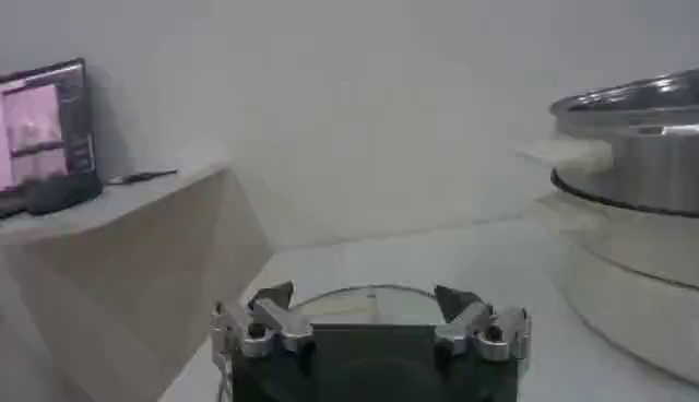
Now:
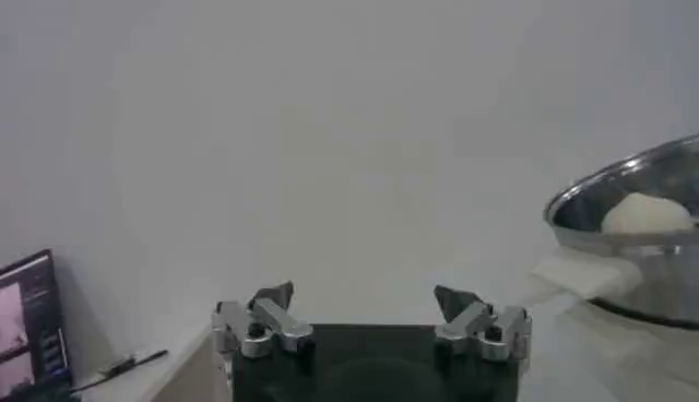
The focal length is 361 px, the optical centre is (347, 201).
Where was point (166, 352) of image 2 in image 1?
[177, 172]
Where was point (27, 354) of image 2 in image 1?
[62, 150]
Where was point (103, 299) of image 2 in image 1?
[128, 118]
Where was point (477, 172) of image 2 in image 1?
[509, 71]
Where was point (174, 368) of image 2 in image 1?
[182, 185]
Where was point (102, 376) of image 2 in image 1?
[121, 180]
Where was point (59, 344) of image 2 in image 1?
[88, 148]
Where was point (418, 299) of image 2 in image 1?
[414, 186]
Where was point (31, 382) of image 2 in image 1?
[64, 174]
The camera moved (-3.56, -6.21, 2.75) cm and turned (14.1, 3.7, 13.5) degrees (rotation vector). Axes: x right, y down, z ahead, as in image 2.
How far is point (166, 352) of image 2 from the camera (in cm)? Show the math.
Match in image 1: (177, 172)
Lens distortion: small
With the camera's turn undone = (177, 172) rotated by (-14.1, -3.7, -13.5) degrees = (152, 307)
Parallax in y = 307 - 352 = -45 px
Pixels from centre = 307 - 201 = 106 px
Depth = (focal length * move down - pixels from centre * move ahead) / parallax = (361 * (-6.21) - 106 * 2.75) / (-45) = (-2241.81 - 291.5) / (-45) = -2533.31 / (-45) = 56.3 cm
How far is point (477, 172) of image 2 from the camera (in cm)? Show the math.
Match in image 1: (509, 71)
Lens distortion: small
With the camera's turn undone = (509, 71) rotated by (-14.1, -3.7, -13.5) degrees = (451, 138)
Parallax in y = 138 - 172 = -34 px
Pixels from centre = 138 - 201 = -63 px
Depth = (focal length * move down - pixels from centre * move ahead) / parallax = (361 * (-6.21) - (-63) * 2.75) / (-34) = (-2241.81 - (-173.25)) / (-34) = -2068.56 / (-34) = 60.8 cm
